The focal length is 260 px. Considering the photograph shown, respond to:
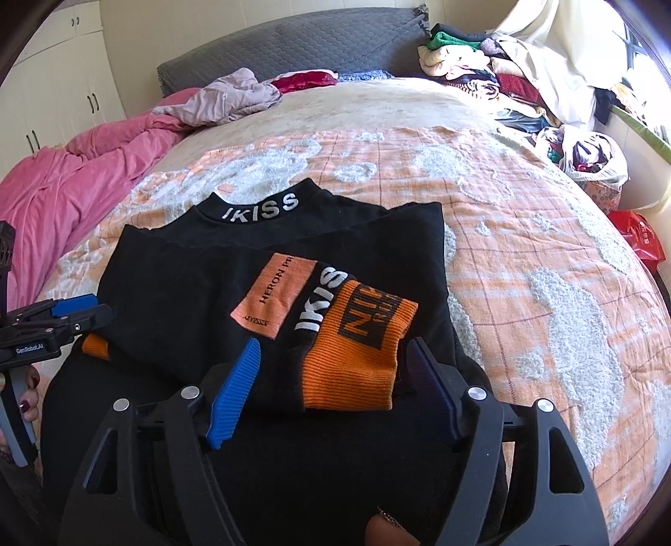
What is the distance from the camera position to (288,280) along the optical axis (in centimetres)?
19.5

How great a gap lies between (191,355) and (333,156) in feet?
1.20

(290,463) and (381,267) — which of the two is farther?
(381,267)

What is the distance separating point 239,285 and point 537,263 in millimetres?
270

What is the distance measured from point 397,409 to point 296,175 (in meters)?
0.33

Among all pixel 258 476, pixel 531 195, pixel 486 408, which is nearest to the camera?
pixel 486 408

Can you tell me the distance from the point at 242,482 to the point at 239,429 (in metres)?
0.04

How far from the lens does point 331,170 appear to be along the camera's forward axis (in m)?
0.35

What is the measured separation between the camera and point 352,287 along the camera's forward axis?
17.4 centimetres

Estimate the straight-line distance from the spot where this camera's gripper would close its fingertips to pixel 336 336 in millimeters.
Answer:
29

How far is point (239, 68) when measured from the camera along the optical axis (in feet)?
4.52

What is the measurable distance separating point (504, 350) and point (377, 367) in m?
0.09

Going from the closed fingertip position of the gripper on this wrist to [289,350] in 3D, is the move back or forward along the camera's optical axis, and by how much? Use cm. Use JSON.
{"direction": "forward", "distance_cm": 2.4}

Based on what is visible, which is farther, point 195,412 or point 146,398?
point 146,398

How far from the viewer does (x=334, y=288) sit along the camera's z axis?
0.18m

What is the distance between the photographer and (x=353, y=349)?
0.15 meters

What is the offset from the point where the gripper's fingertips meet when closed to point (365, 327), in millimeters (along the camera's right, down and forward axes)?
(19, -4, 28)

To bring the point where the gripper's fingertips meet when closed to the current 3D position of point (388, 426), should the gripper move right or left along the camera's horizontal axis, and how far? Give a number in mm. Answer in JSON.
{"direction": "right", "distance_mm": 29}

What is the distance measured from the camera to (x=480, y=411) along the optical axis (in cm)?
6.0

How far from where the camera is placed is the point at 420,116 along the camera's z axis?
542 millimetres

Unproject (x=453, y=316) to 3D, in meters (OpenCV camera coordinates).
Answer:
(0.087, 0.030, 0.171)

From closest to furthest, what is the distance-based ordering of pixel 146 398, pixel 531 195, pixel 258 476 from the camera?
pixel 258 476 → pixel 146 398 → pixel 531 195

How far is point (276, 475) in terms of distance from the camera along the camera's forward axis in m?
0.11

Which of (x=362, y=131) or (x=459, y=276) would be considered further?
(x=362, y=131)

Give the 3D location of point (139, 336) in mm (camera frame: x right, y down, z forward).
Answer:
(-157, 49, 161)

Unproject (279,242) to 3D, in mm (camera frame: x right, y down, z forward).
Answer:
(-52, -32, 242)

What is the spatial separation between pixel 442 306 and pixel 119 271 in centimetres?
32.6
